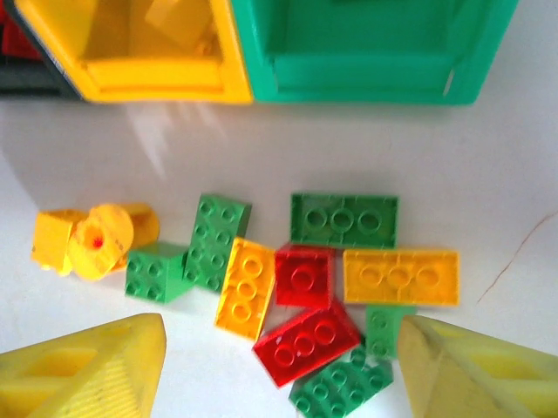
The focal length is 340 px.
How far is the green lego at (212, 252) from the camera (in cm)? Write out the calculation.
Physical size ≈ 6.3 cm
Edge pixels: (204, 287), (227, 197)
Apparent size = √((227 - 204)² + (287 - 197)²) = 93 px
Depth = focal length × physical size / apparent size = 340 × 6.3 / 93 = 23.0 cm
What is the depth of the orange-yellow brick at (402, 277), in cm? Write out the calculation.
Physical size ≈ 6.4 cm
Edge pixels: (343, 277), (458, 277)
Apparent size = 458 - 343 = 115 px
Depth = focal length × physical size / apparent size = 340 × 6.4 / 115 = 18.9 cm
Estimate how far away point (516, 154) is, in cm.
19.9
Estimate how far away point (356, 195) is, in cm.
20.3
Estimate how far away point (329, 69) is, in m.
0.180
